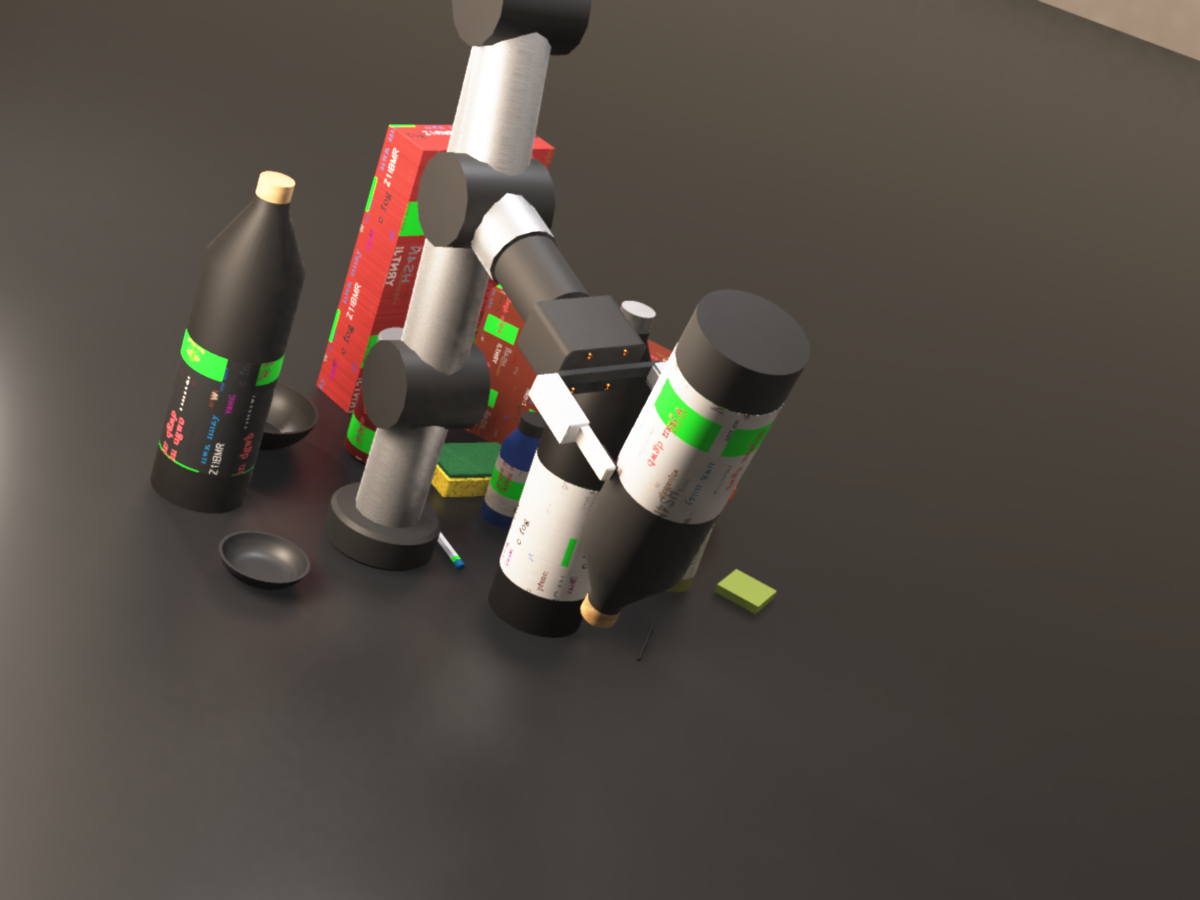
Prompt: If I'm looking through this camera, how far away is the bottle at (x=512, y=471) in metres?
Response: 2.06 m.

Prompt: The bowl at (x=263, y=559) is how far from the camera in metres?
Response: 1.90 m.

Prompt: What's the depth to the tile at (x=745, y=591) in metres?
Response: 2.11 m.

